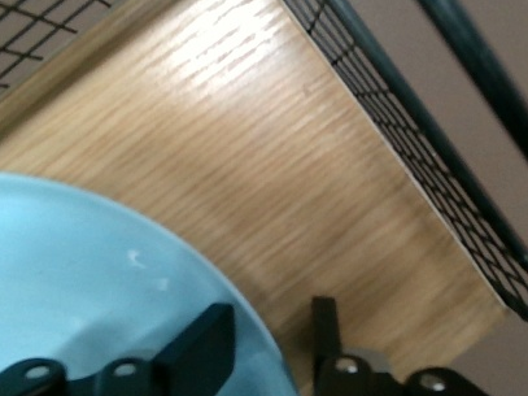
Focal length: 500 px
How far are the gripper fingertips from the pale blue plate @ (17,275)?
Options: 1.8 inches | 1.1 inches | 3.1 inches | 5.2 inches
3.1 inches
